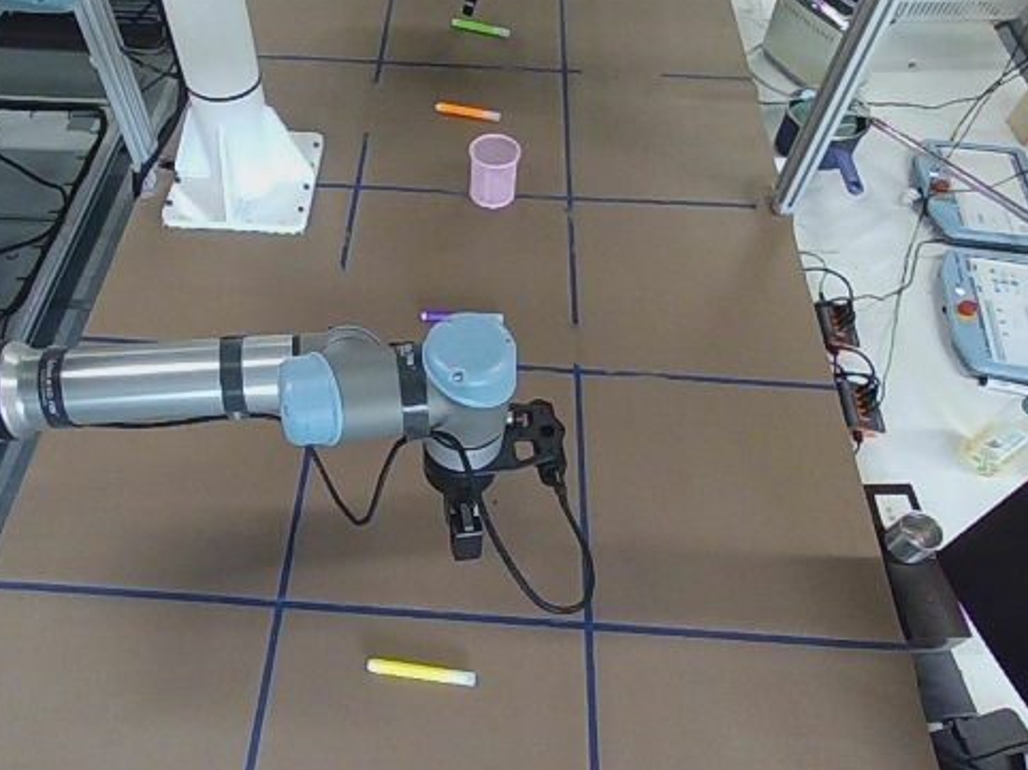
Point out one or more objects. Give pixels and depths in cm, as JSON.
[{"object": "orange highlighter pen", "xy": [444, 107], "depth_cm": 161.4}, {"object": "yellow highlighter pen", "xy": [389, 668], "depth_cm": 97.1}, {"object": "clear bottle yellow liquid", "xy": [990, 448], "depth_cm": 121.0}, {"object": "silver toaster", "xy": [811, 9], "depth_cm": 177.8}, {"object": "aluminium frame post", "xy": [871, 22], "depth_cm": 113.0}, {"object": "blue pot with lid", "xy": [854, 124], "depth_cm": 163.6}]
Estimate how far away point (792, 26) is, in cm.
178.1
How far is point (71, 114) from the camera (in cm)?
280.1
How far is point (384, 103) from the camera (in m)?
1.635
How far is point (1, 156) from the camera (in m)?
2.588
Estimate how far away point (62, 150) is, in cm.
266.7
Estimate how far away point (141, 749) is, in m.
0.924
